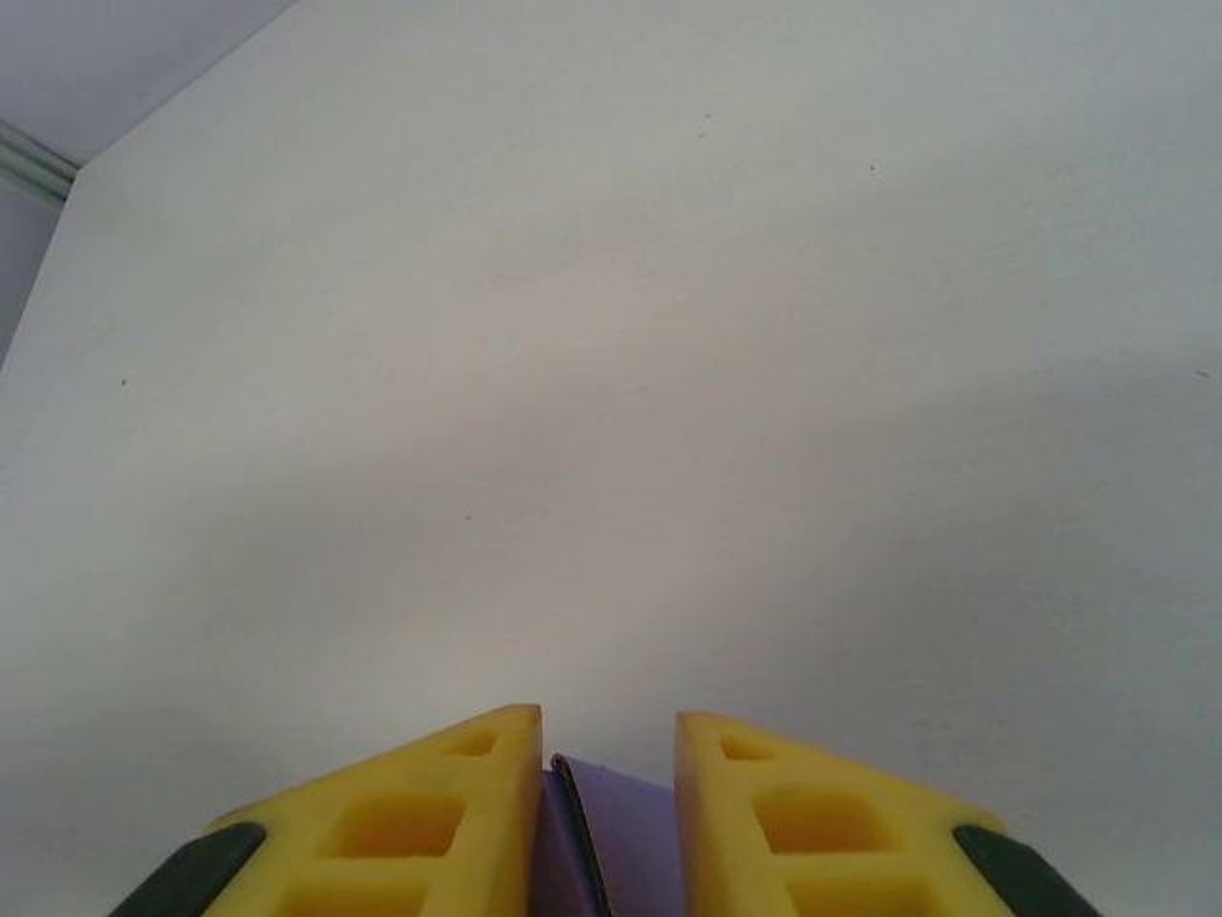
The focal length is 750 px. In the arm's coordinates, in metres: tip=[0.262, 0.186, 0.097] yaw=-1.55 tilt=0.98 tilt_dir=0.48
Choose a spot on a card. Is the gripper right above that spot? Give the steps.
Card: at (621, 851)
Where the gripper would land: (847, 745)
Gap right in the image ≈ -0.007 m
Gap up in the image ≈ -0.014 m
Image right, in the arm's axes = (cos(yaw), sin(yaw)) = (cos(-1.55), sin(-1.55)) = (0.021, -1.000)
Image up, in the arm's axes = (-sin(yaw), cos(yaw)) = (1.000, 0.021)
Move = gap right * image right + gap up * image up = -0.007 * (0.021, -1.000) + (-0.014) * (1.000, 0.021) = (-0.014, 0.007) m
New position = tip + move = (0.262, 0.186) + (-0.014, 0.007) = (0.248, 0.193) m
Length of the move = sqrt((-0.014)^2 + 0.007^2) = 0.016 m
Lined up (within 0.02 m)? 0.016 < 0.02, so yes
